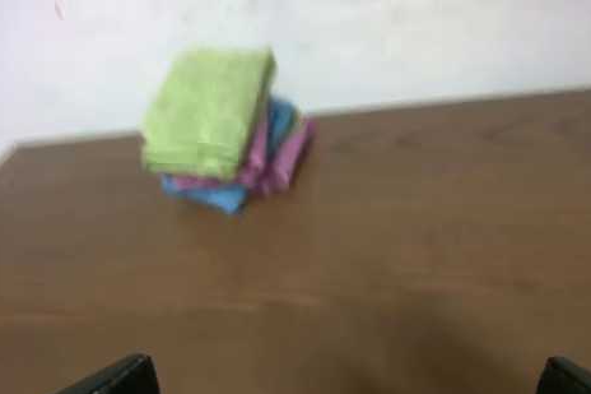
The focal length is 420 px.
the folded cloth at (208, 109) distance from lens - 41.6 cm
the folded cloth at (208, 109) side-to-side offset - left: 13.7 cm
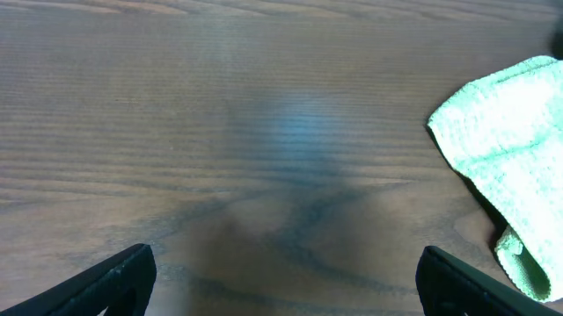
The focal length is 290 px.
the cloth at (512, 132) distance from lens - 23.2 cm
the cloth at (512, 132) side-to-side offset - right: 18.8 cm
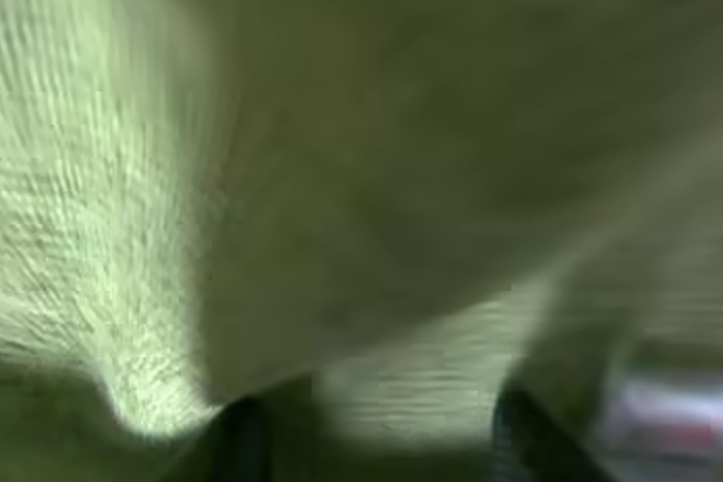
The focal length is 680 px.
the small white tag at (690, 418) distance from lens - 10.3 cm
the small white tag at (690, 418) side-to-side offset - right: 4.9 cm
